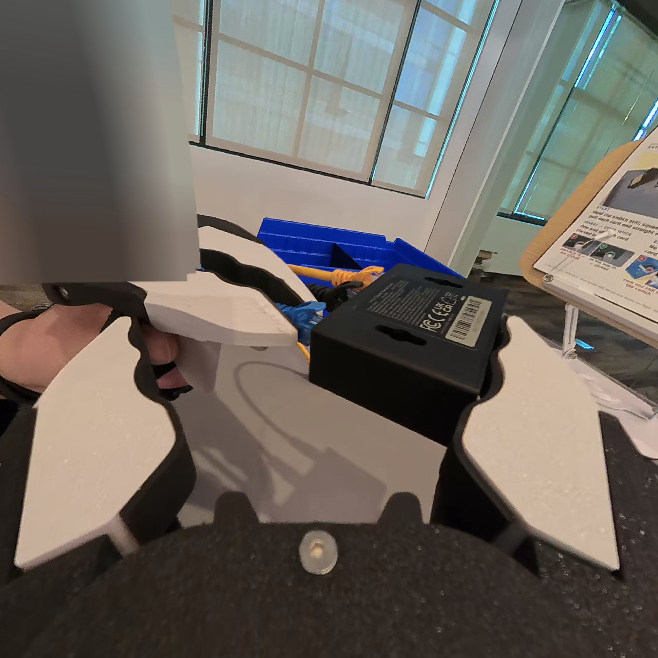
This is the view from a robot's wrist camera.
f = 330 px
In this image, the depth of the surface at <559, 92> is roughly 350.5cm.
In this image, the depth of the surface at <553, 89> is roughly 293.4cm.
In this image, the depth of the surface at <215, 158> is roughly 251.6cm.
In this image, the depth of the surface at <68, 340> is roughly 16.2cm.
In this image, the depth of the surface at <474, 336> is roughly 10.8cm.
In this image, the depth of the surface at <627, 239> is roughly 43.2cm.
